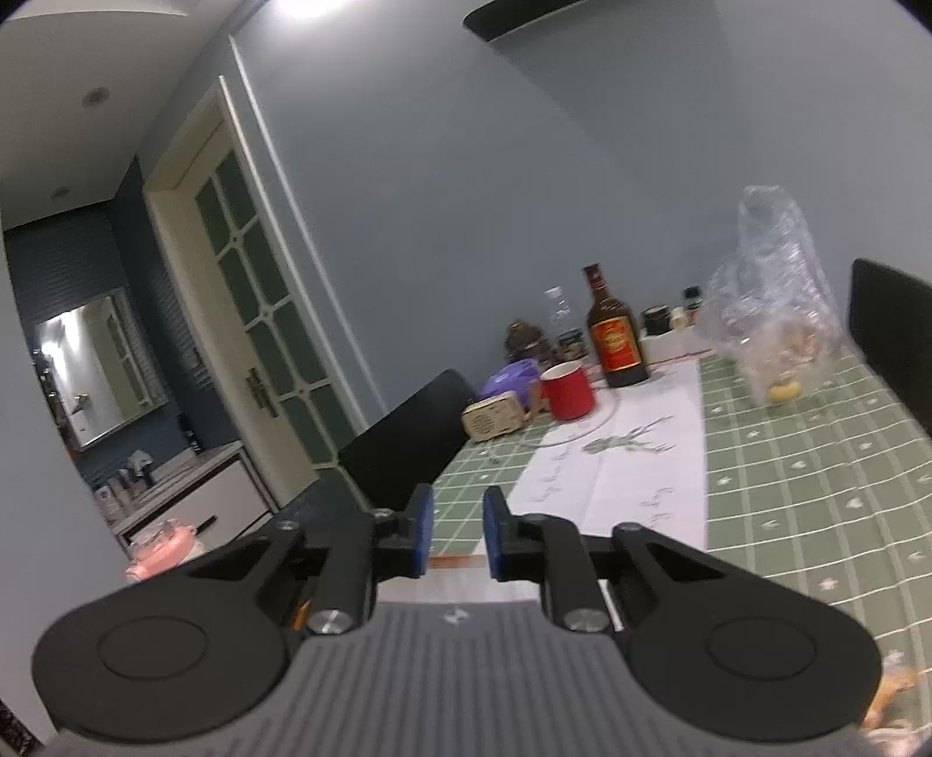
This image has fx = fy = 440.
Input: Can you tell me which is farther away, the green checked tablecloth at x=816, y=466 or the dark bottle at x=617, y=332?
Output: dark bottle
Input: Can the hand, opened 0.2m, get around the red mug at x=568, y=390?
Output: yes
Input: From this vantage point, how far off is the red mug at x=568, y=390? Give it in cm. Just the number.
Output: 76.3
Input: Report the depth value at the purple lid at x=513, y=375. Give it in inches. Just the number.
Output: 34.2
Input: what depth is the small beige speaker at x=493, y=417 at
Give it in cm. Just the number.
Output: 84.6
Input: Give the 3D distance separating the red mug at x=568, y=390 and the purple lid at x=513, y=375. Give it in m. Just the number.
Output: 0.140
